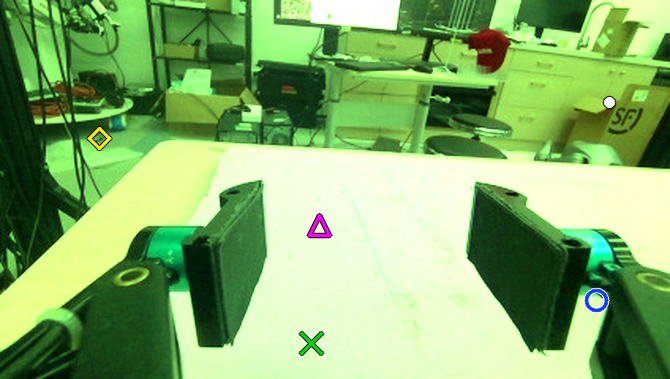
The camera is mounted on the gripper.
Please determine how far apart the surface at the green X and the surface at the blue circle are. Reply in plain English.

It comes to 0.6 feet.

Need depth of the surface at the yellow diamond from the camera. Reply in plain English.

7.3 feet or so.

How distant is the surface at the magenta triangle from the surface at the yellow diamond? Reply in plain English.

~8.2 feet

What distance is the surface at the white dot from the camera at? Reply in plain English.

8.5 feet or so.

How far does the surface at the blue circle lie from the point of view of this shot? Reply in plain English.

It's 0.7 feet away.

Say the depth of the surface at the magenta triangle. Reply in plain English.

0.9 feet from the camera.

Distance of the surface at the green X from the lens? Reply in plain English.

About 0.6 feet.

